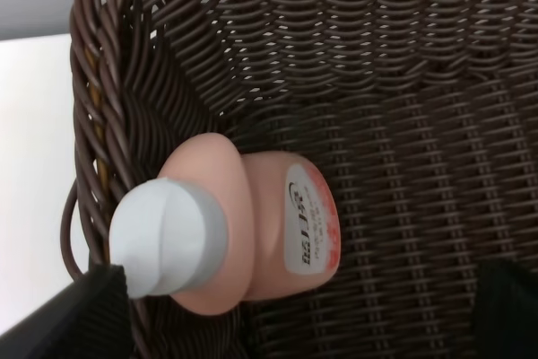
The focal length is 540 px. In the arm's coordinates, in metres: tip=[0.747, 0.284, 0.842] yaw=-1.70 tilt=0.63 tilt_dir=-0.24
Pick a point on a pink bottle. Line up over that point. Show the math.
Pink bottle: pixel (263, 238)
Spot straight below the gripper: (282, 277)
Gap right in the image ≈ -0.007 m
Gap up in the image ≈ 0.012 m
Image right, in the arm's axes = (cos(yaw), sin(yaw)) = (cos(-1.70), sin(-1.70)) = (-0.129, -0.992)
Image up, in the arm's axes = (-sin(yaw), cos(yaw)) = (0.992, -0.129)
Move = gap right × image right + gap up × image up = -0.007 × (-0.129, -0.992) + 0.012 × (0.992, -0.129) = (0.013, 0.005) m
New position = tip + move = (0.747, 0.284) + (0.013, 0.005) = (0.760, 0.289) m
Length of the move = √(0.013² + 0.005²) = 0.014 m
Already lined up (within 0.02 m)? 0.014 < 0.02, so yes
